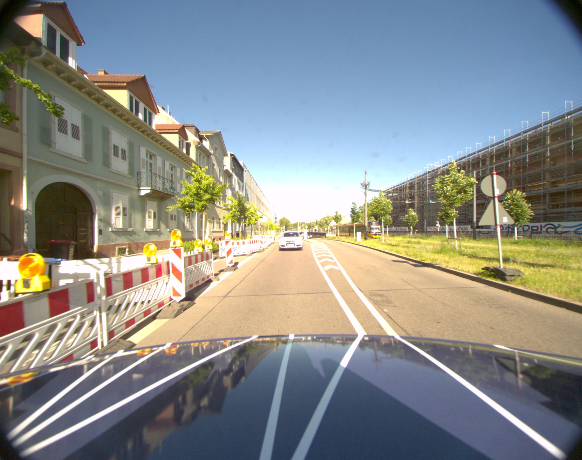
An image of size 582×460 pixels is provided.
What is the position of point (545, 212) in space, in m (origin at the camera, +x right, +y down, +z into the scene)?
(45.50, -3.52, 36.68)

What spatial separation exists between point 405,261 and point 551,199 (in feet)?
191

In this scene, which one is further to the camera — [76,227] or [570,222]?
[570,222]

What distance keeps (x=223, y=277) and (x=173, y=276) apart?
150 inches

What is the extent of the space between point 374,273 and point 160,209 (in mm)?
15759

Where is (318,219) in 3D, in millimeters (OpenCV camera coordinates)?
(9383, -4459, 72379)

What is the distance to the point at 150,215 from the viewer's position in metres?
14.4

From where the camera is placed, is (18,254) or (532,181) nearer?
(18,254)

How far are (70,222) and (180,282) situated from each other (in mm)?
9644

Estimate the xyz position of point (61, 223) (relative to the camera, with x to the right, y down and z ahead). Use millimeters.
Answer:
(-10232, -394, 9077)

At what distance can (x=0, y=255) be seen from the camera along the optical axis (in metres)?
7.25

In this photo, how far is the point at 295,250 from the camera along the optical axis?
17.4m

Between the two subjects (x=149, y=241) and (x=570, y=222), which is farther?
(x=570, y=222)

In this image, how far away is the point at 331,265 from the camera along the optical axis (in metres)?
9.69

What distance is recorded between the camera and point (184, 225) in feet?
63.6

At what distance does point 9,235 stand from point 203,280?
7551 mm

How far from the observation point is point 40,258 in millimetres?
8252

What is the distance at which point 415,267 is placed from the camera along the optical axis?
8618 millimetres

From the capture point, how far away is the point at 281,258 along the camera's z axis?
12.7 m

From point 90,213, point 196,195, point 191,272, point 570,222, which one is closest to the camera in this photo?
point 191,272

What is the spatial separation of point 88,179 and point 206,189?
5.71 metres

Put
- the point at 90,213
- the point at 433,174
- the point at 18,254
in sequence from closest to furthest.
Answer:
the point at 18,254, the point at 90,213, the point at 433,174

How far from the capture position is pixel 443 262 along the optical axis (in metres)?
8.87
